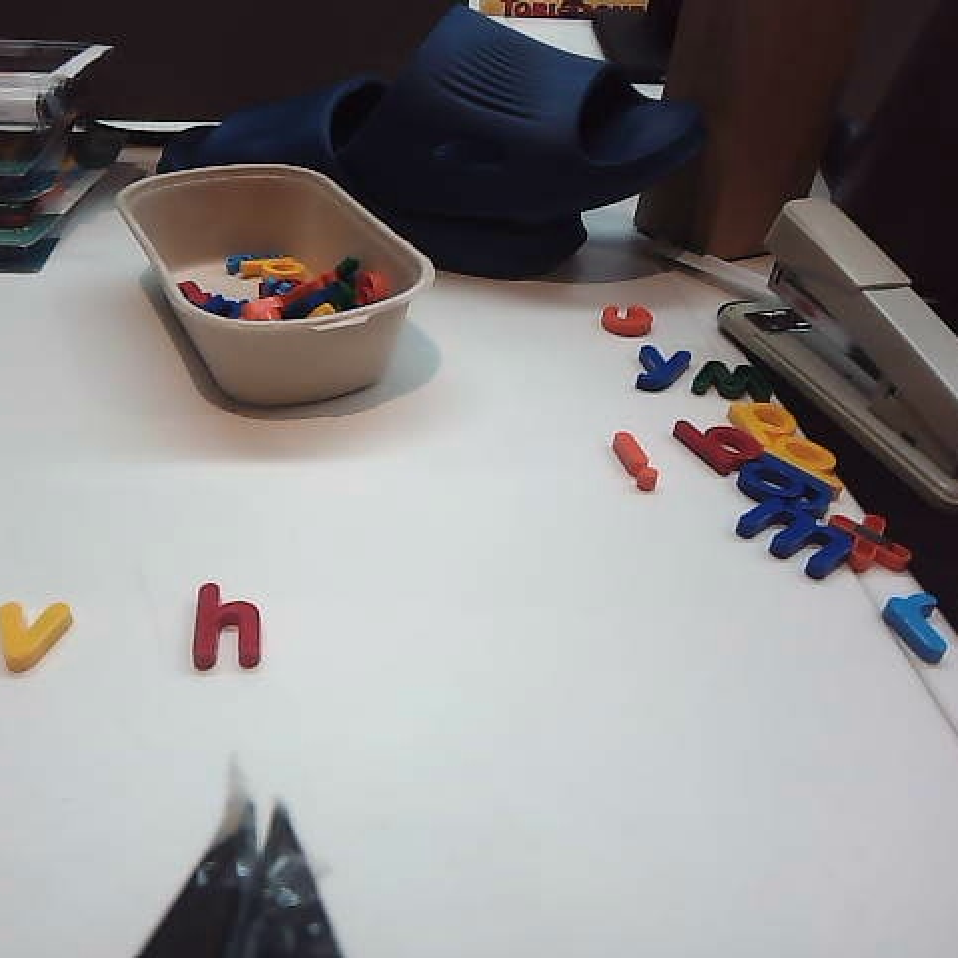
### Which way, and how far, should the hand shift sideways to be centered on the stapler at (873, 340)? Answer in cm. Return JSON. Count left as positive.
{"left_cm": -21.2}

### Forward gap along the gripper's axis between gripper tips and the stapler at (873, 340)? Answer in cm. Return JSON.
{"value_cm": 27.7}

